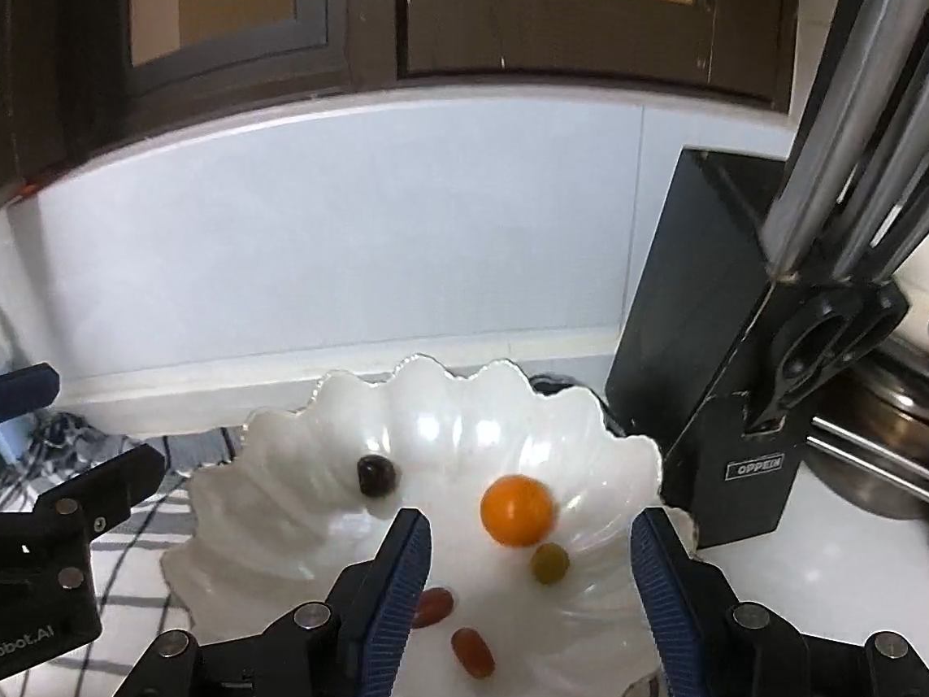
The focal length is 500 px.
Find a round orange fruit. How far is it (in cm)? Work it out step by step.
Pixel: (516, 508)
Edge pixels: (480, 510), (554, 510)
Size in the image = 554 - 480 = 74 px
Physical size ≈ 4.5 cm
Depth = focal length × physical size / size in the image = 500 × 4.5 / 74 = 30.4 cm
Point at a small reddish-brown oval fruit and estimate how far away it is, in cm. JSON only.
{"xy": [471, 648], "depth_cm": 23.2}
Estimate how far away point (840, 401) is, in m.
0.317
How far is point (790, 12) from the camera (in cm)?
33.0
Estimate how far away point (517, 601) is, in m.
0.270
